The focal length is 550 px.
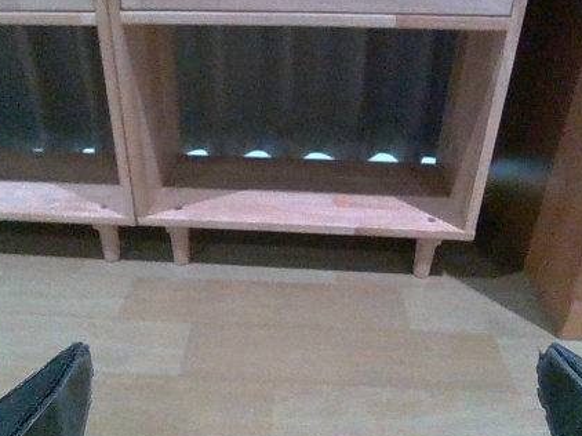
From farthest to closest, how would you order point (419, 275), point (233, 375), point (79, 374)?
point (419, 275) > point (233, 375) > point (79, 374)

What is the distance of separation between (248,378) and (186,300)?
219 mm

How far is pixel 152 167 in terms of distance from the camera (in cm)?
105.5

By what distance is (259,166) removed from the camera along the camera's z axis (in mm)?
1235

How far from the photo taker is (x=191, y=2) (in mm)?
820

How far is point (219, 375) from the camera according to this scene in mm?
807

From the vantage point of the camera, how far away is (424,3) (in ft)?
2.64

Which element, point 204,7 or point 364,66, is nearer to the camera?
point 204,7

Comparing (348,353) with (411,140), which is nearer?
(348,353)

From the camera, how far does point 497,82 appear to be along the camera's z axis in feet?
2.87

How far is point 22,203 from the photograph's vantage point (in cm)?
106.1

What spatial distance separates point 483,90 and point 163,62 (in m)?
0.58

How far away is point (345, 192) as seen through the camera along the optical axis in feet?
3.77

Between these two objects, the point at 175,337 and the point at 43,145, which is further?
the point at 43,145

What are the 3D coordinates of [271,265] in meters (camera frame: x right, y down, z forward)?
(-0.040, 0.093, 1.066)

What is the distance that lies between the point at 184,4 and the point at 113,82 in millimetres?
171

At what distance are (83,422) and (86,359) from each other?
0.01 m

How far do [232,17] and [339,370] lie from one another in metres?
0.55

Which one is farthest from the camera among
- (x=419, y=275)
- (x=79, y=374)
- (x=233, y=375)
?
(x=419, y=275)

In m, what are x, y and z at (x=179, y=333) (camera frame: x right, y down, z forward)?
(-0.182, 0.189, 0.885)

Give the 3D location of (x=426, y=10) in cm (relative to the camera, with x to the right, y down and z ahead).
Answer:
(19.4, -29.8, 80.9)

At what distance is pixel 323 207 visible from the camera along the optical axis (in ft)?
3.62

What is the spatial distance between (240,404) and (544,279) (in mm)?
579
